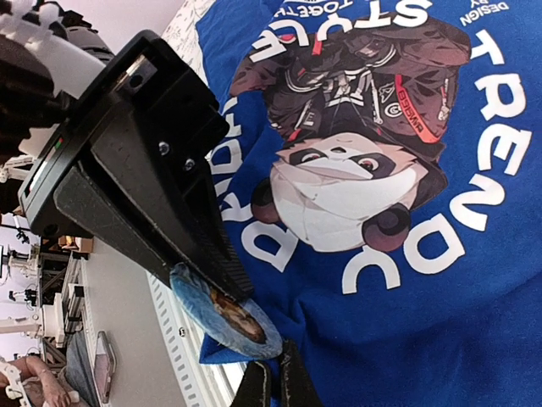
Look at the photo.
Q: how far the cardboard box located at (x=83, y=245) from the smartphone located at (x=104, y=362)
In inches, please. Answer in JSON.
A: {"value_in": 10.4}
